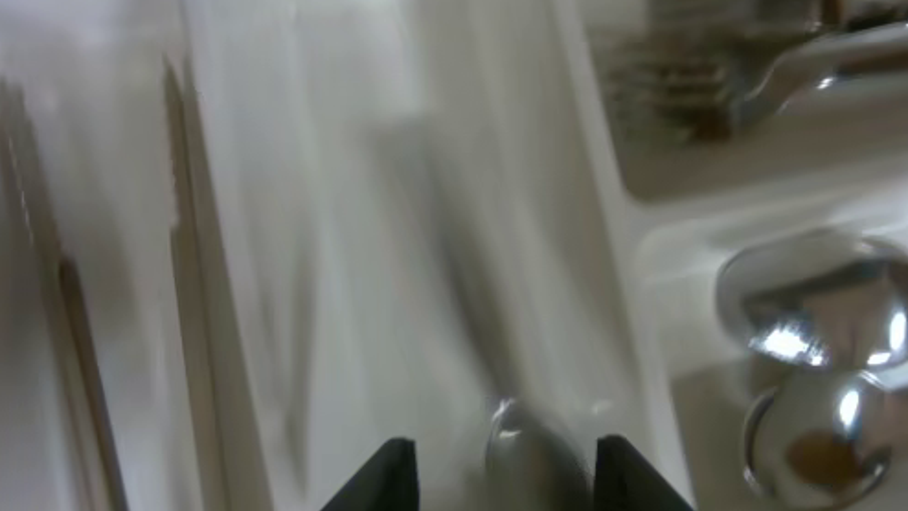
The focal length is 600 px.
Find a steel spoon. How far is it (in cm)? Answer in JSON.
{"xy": [829, 302], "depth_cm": 18.5}
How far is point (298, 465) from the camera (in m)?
0.168
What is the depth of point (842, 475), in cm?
16.9
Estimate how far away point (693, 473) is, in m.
0.182
